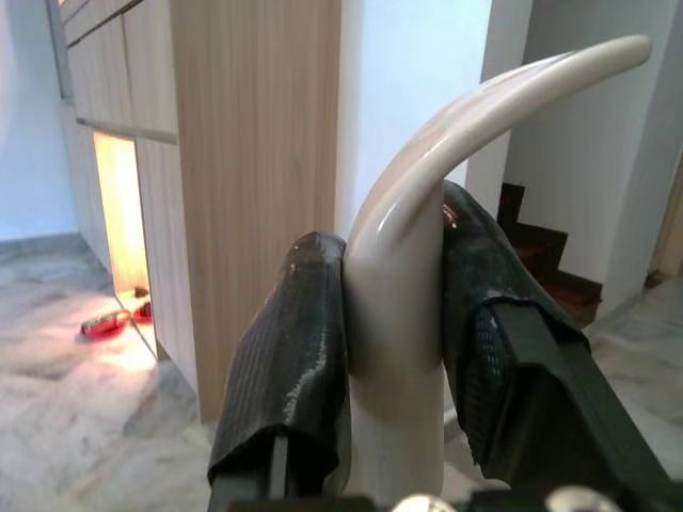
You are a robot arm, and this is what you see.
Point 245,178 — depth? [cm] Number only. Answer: 103.4
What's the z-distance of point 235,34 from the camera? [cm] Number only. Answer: 92.8
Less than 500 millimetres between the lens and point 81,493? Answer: no
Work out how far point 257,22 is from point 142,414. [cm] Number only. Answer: 105.1
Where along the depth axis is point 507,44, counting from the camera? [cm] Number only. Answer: 84.7
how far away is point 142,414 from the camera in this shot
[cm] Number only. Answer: 118.9
